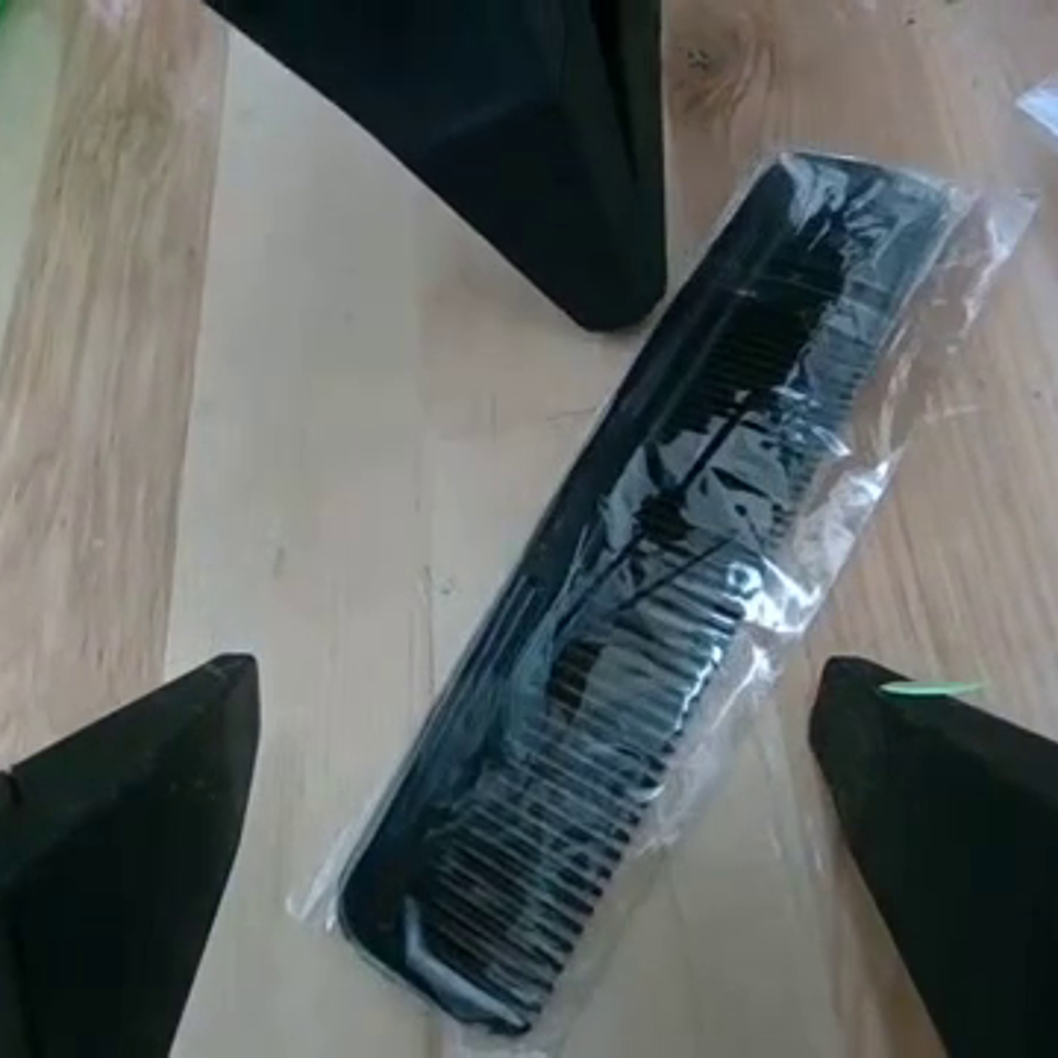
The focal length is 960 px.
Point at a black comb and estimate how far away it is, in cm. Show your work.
Position in the image: (671, 589)
Opposite edges: (416, 987), (876, 166)
Size in pixels = √((876 - 416)² + (987 - 166)²) = 941 px
Real size ≈ 12.9 cm
Distance from the camera = focal length × real size / size in pixels = 960 × 12.9 / 941 = 13.2 cm
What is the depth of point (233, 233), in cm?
18.1
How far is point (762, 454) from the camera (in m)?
0.127
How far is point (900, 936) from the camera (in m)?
0.091
